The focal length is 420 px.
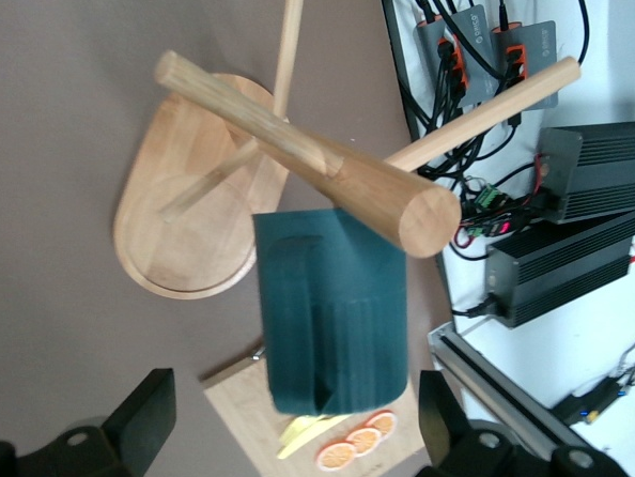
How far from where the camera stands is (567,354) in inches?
30.99

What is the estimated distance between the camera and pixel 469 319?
62.7 centimetres

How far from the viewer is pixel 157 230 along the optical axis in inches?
15.05

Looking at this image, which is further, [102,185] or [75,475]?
[102,185]

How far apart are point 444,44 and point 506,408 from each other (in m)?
0.405

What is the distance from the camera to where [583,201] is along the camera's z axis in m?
0.536

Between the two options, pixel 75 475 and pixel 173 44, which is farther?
pixel 173 44

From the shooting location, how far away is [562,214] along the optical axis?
528 millimetres

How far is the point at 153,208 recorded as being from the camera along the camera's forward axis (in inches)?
14.70

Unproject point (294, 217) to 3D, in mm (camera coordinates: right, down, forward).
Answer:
(-10, -9, 181)

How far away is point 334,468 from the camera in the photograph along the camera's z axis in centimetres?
58.9

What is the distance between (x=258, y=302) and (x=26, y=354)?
222mm

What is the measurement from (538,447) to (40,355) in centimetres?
50.9

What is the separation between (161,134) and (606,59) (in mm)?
571

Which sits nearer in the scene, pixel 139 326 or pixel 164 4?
pixel 164 4

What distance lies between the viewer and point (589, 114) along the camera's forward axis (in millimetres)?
566

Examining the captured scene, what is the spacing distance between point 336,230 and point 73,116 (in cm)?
27.1

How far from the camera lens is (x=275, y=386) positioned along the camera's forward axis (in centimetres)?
18.9

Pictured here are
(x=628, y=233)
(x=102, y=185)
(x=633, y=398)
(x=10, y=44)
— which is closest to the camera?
(x=10, y=44)

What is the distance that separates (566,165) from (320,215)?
46.3 centimetres

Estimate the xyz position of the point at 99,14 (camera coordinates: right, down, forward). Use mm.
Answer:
(-165, -170, 314)

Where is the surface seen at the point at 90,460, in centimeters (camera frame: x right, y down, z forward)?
(-5.3, 5.1, 9.6)

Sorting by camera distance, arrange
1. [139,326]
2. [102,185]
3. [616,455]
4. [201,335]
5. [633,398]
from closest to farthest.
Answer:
[102,185], [139,326], [201,335], [633,398], [616,455]
